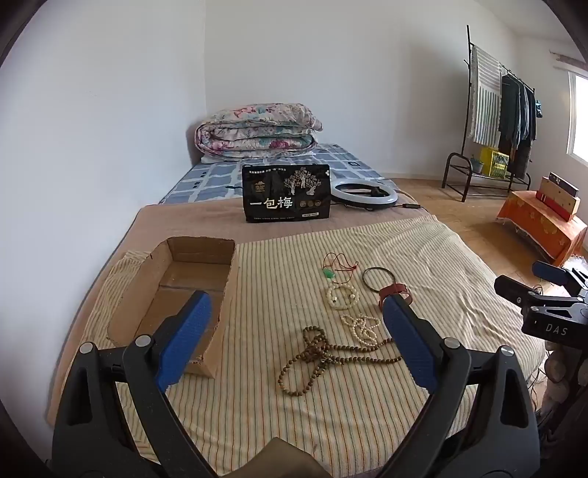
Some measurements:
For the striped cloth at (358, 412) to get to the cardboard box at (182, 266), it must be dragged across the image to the left.
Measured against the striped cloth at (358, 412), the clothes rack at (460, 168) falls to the right in the image.
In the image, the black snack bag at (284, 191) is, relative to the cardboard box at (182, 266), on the right.
